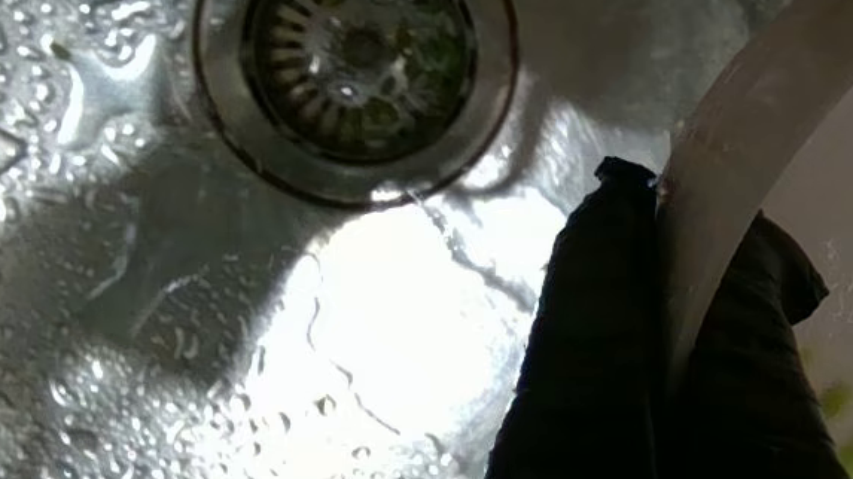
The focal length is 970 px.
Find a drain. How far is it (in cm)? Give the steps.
Location: (353, 52)
Edge pixels: (195, 45), (514, 45)
Apparent size = 514 - 195 = 319 px
Actual size ≈ 11.5 cm
Distance = focal length · actual size / apparent size = 970 · 11.5 / 319 = 35.0 cm
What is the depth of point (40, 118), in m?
0.343
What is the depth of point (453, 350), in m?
0.398
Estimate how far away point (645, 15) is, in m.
0.374
